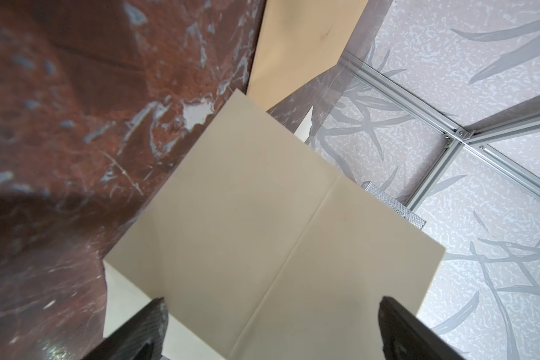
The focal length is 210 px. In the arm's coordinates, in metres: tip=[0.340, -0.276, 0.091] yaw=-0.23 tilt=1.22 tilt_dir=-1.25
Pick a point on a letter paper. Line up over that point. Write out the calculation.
Letter paper: pixel (265, 235)
Where the gripper would land: (190, 242)
Error right in the picture ≈ 0.022 m
Error up in the picture ≈ -0.007 m, ignoring height (the point only appears above the landing spot because of the viewpoint)
Picture right, in the arm's axes = (cos(yaw), sin(yaw)) = (cos(-0.23), sin(-0.23)) = (0.974, -0.228)
Picture up, in the arm's axes = (-sin(yaw), cos(yaw)) = (0.228, 0.974)
Move = error right × picture right + error up × picture up = 0.022 × (0.974, -0.228) + (-0.007) × (0.228, 0.974) = (0.020, -0.012) m
Target = tip + move = (0.340, -0.276) + (0.020, -0.012) = (0.360, -0.288) m
Length of the move = √(0.020² + (-0.012)²) = 0.023 m
Already lined up (within 0.02 m)? 0.023 ≥ 0.02, so no
